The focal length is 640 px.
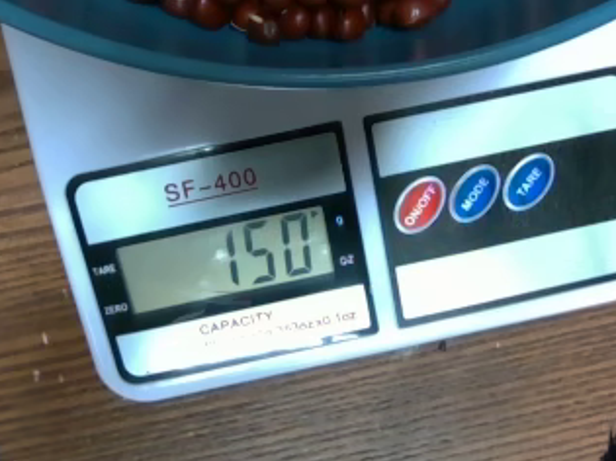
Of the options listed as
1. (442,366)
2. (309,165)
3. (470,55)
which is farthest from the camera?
(442,366)

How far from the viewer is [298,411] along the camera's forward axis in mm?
185

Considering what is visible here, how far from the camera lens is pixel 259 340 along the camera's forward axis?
0.544 feet

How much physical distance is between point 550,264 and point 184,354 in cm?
9.9

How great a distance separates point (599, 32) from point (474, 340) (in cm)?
9.0

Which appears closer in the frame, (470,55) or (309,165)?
(470,55)

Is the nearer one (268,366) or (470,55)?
(470,55)

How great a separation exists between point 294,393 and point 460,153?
0.271ft

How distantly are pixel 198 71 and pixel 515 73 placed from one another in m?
0.11

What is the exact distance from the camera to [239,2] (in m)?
0.12

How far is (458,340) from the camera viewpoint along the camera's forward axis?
0.18 m

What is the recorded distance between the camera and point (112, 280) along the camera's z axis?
0.16 meters

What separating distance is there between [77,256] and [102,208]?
14mm

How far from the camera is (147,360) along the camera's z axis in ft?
0.54

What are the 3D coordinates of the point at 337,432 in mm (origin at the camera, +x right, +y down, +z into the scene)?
(9, 59, 186)

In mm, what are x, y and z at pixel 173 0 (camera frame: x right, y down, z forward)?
(-25, -42, 116)

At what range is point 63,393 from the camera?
18.0 centimetres

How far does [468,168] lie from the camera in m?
0.16

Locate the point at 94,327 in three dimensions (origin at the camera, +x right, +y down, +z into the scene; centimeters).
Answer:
(-5.4, 2.5, 16.2)

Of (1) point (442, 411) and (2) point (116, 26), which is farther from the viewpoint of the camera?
(1) point (442, 411)

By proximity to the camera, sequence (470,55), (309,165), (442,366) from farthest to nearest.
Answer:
(442,366), (309,165), (470,55)

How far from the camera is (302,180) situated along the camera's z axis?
15.7cm

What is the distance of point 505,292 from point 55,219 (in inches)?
4.57
